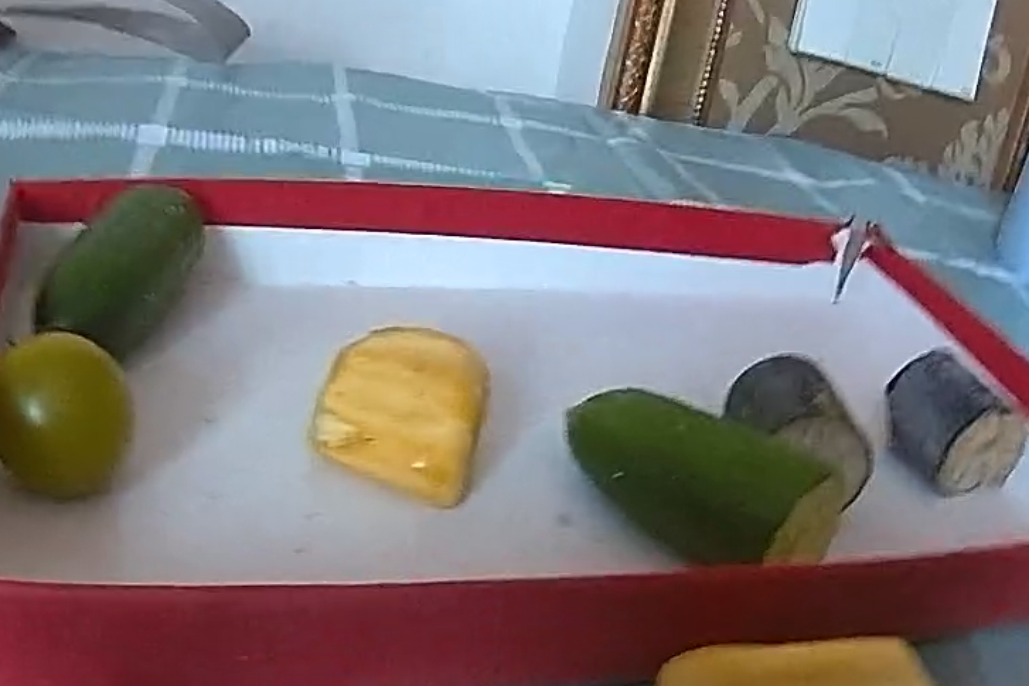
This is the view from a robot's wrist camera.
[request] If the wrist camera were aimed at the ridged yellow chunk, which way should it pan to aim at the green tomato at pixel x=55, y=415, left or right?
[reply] left
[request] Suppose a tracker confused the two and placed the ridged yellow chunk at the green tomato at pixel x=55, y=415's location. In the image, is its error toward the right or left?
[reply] left
